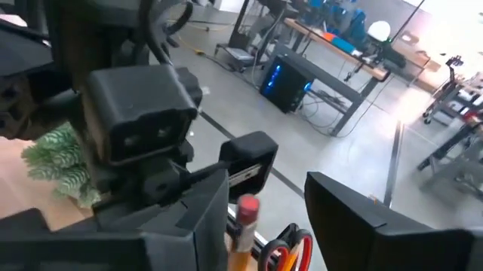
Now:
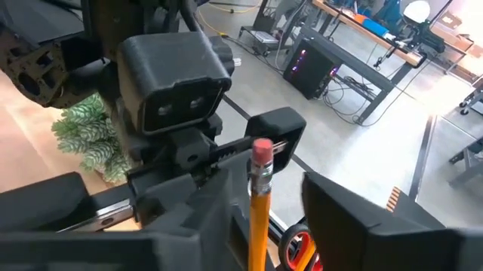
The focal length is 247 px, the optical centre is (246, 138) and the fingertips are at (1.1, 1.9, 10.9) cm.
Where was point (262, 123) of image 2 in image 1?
[234, 148]
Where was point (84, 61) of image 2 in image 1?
[54, 91]
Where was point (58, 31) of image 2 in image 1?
[25, 64]
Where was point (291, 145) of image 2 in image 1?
[265, 169]
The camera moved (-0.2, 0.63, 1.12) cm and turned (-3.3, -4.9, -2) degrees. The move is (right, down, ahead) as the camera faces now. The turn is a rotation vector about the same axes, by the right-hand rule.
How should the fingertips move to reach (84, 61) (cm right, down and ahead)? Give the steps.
Match in image 1: (54, 91)
Lens distortion: small
Corrected for the turn = (54, 91) rotated by (3.3, 4.9, 2) degrees = (86, 73)
Disparity in y = 73 − 61 = 12 px
Pixels from centre = 73 − 138 = -65 px
Depth = (focal length × move down − pixels from centre × move ahead) / disparity = (247 × 0.63 − (-65) × 1.12) / 12 = (155.61 − (-72.8)) / 12 = 228.41 / 12 = 19.0 cm
Right of the camera ≈ -12.6 cm
Down from the camera ≈ -6.0 cm
Offset = (right, down, depth) − fingertips = (-12.6, -6.0, 19.0) − (1.1, 1.9, 10.9) = (-13.7, -7.9, 8.1) cm
Between the fingers? no
